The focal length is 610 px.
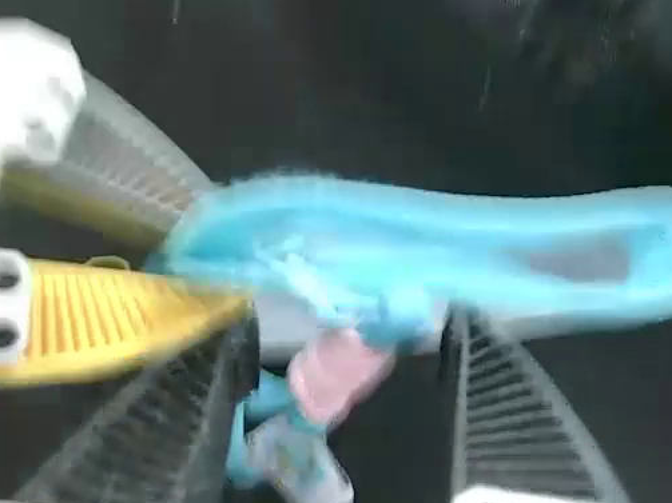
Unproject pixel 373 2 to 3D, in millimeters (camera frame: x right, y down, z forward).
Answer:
(30, -202, 491)

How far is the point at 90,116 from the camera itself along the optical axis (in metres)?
0.144

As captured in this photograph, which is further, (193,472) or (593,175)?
(593,175)

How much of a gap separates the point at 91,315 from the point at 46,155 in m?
0.038

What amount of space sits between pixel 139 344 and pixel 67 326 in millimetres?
17

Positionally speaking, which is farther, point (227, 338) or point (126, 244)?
point (126, 244)

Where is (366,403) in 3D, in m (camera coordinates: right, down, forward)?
(0.017, 0.085, 0.340)

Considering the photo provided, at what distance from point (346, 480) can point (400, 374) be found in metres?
0.070

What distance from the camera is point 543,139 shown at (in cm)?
49.7

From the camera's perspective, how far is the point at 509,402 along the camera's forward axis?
0.340 feet

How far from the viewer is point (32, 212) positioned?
30.7 cm

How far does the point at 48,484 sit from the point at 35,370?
0.041 meters

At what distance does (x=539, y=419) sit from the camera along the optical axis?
0.322 feet

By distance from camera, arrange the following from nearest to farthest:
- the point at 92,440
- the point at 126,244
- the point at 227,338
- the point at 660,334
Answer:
the point at 92,440 < the point at 227,338 < the point at 126,244 < the point at 660,334

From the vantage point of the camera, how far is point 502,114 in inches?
19.38

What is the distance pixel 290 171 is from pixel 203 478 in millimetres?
302

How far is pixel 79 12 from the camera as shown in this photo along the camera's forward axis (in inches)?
14.70

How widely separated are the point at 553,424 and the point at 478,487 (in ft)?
0.066

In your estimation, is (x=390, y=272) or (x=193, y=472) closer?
(x=193, y=472)

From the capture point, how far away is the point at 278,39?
0.431 meters

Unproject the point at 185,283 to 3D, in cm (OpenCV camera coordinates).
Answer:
(-3.8, 0.8, 15.2)

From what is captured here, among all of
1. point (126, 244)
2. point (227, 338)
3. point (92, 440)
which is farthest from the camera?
point (126, 244)

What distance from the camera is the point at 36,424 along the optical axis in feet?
0.872
